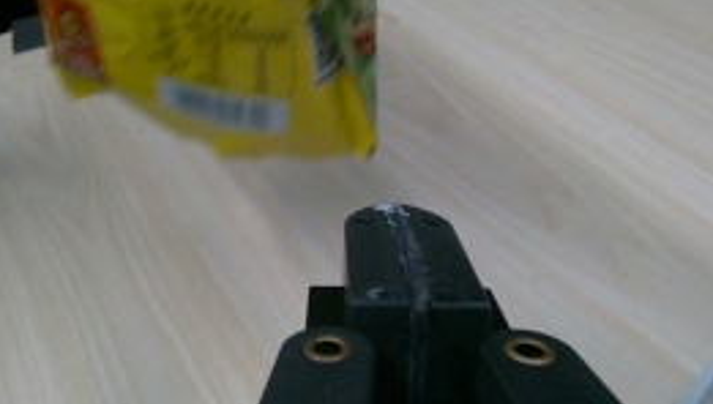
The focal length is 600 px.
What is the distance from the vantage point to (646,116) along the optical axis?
0.300m

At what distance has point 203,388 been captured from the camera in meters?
0.209

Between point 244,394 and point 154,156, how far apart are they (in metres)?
0.146

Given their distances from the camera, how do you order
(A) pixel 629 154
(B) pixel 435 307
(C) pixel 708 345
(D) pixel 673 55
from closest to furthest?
(B) pixel 435 307
(C) pixel 708 345
(A) pixel 629 154
(D) pixel 673 55

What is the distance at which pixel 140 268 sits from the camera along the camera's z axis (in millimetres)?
250

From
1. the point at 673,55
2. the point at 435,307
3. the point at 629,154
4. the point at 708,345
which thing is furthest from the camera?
the point at 673,55

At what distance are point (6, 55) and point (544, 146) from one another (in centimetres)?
34.2

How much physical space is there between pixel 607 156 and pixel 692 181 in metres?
0.036

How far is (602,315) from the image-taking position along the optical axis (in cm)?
22.1

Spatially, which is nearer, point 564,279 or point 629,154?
point 564,279

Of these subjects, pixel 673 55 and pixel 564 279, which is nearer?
pixel 564 279

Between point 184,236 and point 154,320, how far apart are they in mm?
44

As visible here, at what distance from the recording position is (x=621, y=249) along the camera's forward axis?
9.52 inches

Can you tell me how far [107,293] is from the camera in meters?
0.241

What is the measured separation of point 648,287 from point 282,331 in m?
0.139

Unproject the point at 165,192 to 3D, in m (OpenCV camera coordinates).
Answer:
(-0.092, -0.005, 0.282)

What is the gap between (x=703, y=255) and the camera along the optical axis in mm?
237

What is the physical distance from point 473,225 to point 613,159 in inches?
3.07

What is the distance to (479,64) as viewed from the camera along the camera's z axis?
340 mm

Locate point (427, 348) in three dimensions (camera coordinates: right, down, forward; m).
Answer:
(0.009, 0.019, 0.078)

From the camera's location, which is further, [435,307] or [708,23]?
[708,23]

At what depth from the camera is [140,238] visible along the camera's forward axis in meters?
0.261

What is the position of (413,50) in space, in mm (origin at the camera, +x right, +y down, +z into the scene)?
(34, -90, 356)
